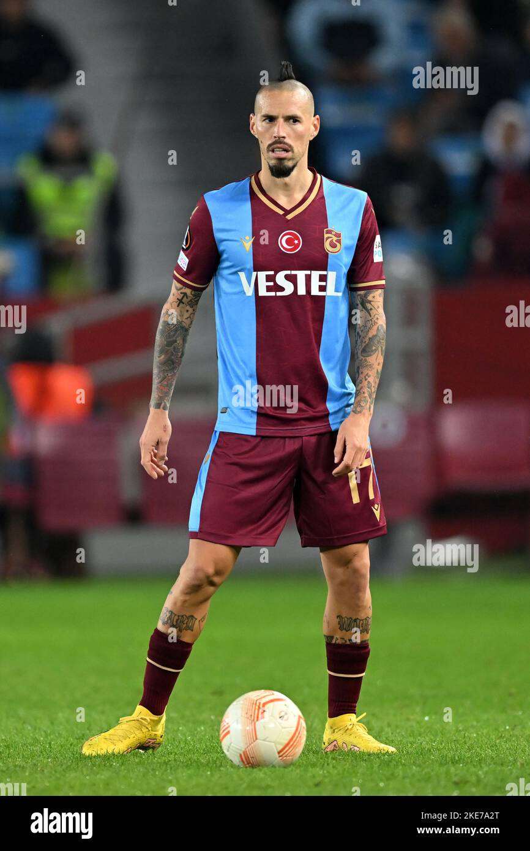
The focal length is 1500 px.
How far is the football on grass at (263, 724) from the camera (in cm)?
473.0
